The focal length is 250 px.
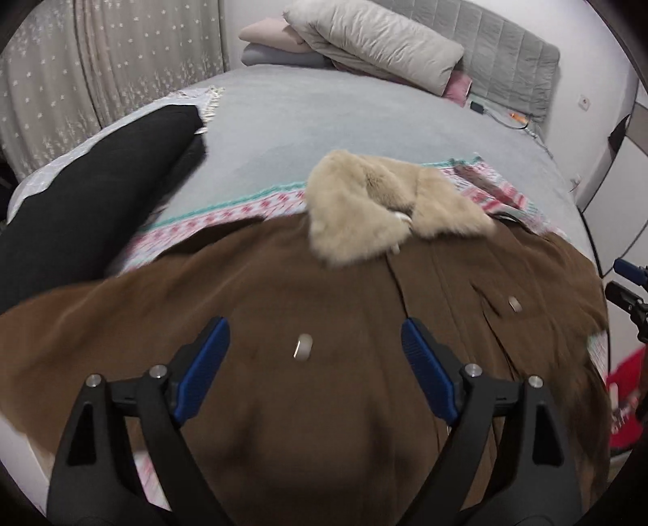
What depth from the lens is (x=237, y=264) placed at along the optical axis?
0.823ft

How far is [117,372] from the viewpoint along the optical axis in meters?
0.173

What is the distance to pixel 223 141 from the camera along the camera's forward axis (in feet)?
1.546

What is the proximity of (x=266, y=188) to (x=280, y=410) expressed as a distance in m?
0.312

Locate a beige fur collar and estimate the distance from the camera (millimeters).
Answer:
[385,215], 286 millimeters

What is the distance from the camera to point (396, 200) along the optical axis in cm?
30.7

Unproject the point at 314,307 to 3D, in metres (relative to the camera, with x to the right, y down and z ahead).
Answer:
(-0.002, 0.036, 0.225)

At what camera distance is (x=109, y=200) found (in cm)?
25.0

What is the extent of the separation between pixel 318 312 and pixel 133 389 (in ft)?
0.572

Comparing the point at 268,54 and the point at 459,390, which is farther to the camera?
the point at 268,54

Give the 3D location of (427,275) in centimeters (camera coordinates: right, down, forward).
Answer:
(12.2, 0.9, 25.7)

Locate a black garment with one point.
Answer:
[93,186]

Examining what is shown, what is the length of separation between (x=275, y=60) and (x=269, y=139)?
106.6cm

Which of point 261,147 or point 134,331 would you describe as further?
point 261,147

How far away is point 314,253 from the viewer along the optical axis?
0.260m

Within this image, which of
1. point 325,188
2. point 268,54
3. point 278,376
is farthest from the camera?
point 268,54

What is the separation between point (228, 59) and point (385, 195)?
241.9 centimetres

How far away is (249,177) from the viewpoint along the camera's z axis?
393mm

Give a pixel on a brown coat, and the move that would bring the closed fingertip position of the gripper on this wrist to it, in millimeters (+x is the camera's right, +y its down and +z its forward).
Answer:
[324, 384], offset (7, 56, 50)

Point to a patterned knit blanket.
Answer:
[227,219]

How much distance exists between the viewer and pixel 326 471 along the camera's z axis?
144 millimetres
